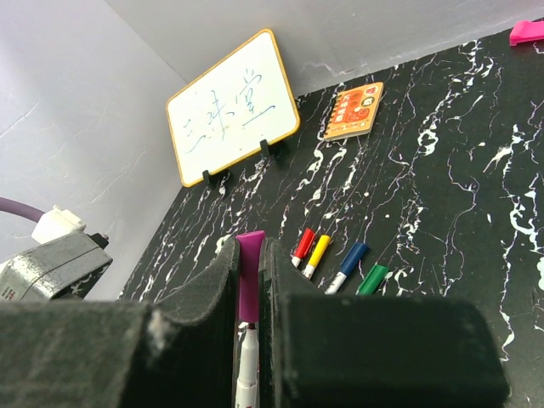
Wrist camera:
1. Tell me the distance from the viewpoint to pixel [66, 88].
654 millimeters
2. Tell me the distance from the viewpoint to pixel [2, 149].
586 millimeters
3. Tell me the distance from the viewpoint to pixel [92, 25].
686 millimeters
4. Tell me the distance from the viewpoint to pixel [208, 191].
695 millimeters
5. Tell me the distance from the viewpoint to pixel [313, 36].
587 millimeters
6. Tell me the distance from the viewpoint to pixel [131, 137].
741 millimeters
